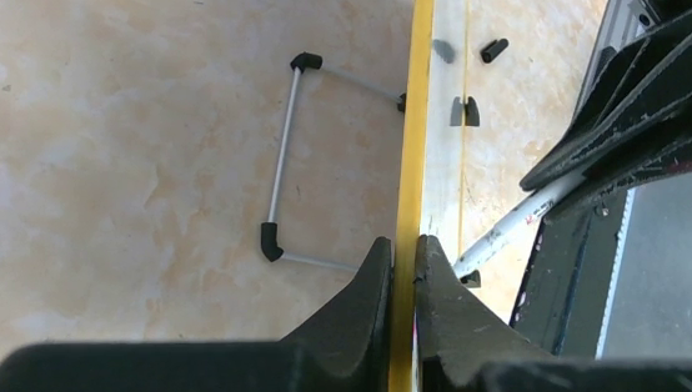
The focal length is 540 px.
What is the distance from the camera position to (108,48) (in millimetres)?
337

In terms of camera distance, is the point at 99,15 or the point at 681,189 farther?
the point at 681,189

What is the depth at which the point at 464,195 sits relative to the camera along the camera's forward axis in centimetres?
47.6

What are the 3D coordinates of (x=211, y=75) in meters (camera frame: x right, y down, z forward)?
(-0.088, -0.080, 0.368)

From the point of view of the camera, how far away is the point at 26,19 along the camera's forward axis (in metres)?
0.317

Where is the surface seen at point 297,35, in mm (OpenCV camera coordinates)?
(-35, -122, 412)

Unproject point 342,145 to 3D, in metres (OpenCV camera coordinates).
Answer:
(-0.001, -0.039, 0.413)

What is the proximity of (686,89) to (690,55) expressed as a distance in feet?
0.039

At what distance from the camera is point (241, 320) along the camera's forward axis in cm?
34.8

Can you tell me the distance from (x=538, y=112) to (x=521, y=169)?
0.079m

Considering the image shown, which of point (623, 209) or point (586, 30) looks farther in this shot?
point (586, 30)

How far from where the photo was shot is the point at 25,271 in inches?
11.58

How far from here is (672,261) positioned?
0.651 m

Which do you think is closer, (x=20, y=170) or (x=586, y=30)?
(x=20, y=170)

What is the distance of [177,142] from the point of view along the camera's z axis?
348 mm

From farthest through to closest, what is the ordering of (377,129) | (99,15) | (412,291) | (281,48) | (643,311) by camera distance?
(643,311)
(377,129)
(281,48)
(99,15)
(412,291)

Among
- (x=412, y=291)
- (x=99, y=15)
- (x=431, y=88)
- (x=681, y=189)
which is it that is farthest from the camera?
(x=681, y=189)

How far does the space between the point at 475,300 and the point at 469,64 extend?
1.495 feet

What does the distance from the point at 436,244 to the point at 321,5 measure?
343mm

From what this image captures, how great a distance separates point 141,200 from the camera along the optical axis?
1.085 ft

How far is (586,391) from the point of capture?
31mm

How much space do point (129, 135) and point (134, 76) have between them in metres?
0.038

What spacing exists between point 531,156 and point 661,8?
340 mm
